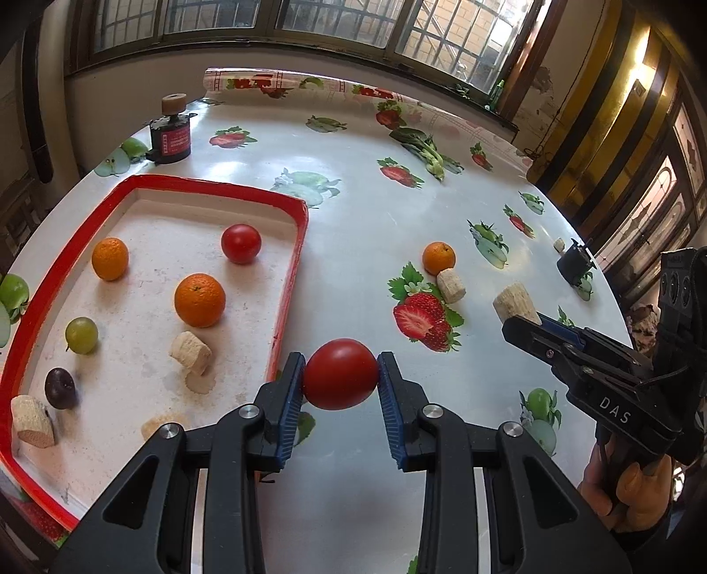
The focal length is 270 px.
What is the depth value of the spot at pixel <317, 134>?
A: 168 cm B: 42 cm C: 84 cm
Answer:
B
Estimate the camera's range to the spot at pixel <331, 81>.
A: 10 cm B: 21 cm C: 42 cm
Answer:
C
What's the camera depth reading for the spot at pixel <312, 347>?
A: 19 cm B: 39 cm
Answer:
A
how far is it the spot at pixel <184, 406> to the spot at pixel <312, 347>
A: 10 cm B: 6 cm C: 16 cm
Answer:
A
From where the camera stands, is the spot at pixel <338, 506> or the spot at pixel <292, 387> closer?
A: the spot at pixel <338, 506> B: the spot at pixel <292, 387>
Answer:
B
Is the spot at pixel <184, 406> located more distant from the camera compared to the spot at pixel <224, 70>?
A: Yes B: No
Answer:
B
